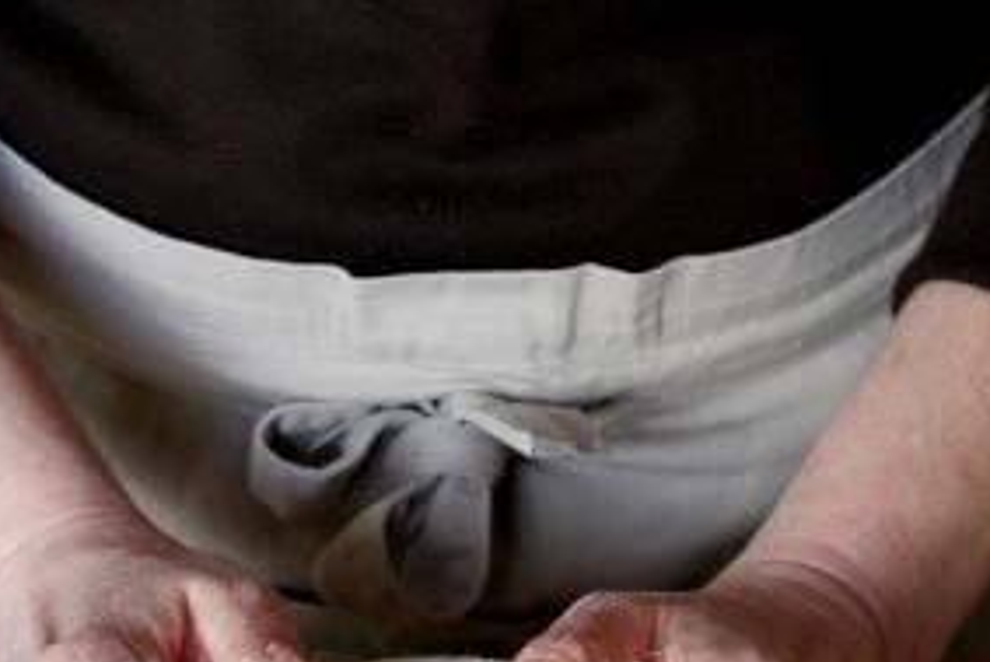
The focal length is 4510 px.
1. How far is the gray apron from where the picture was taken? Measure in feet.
5 feet.
